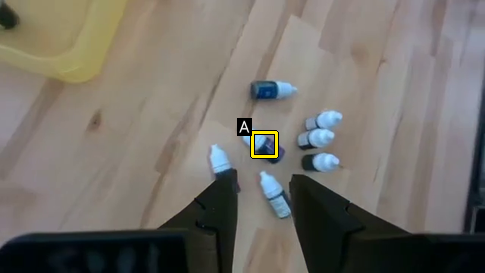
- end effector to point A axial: 122 millimetres
